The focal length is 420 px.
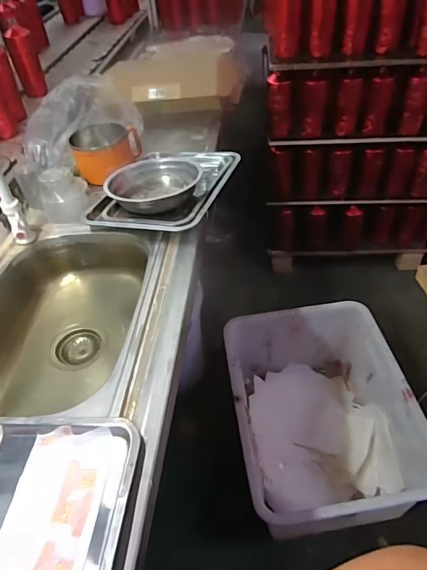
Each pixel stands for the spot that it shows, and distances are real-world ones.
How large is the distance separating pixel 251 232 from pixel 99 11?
4.890ft

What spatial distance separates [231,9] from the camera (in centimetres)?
205.7

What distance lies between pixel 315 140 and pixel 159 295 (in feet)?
3.091

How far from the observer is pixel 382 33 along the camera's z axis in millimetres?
1207

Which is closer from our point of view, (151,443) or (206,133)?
(151,443)

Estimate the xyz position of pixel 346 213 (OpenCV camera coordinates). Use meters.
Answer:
(0.508, -0.265, 1.578)

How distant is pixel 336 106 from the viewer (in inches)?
52.28

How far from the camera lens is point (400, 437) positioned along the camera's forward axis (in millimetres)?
1016

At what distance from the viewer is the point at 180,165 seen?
91.9 cm

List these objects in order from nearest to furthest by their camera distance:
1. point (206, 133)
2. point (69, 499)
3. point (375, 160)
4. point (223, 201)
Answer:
point (69, 499), point (206, 133), point (375, 160), point (223, 201)

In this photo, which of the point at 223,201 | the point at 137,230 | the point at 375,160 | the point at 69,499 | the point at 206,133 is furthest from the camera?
the point at 223,201

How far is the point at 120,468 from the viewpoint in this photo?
51.3 centimetres

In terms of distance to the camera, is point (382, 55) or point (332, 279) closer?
point (382, 55)

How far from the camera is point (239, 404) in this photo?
102.7 centimetres

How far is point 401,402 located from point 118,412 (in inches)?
29.95

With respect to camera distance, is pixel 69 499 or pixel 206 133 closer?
pixel 69 499

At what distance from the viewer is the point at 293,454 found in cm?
112.2

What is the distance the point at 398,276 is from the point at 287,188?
603 millimetres

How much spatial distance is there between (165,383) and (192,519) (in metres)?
0.839

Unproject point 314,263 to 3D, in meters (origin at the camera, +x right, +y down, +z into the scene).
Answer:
(0.427, -0.083, 1.729)

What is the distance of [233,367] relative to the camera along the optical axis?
1.109m

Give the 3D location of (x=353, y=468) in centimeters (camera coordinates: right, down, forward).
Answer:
(38.8, 51.0, 111.8)

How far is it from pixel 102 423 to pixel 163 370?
10.7cm
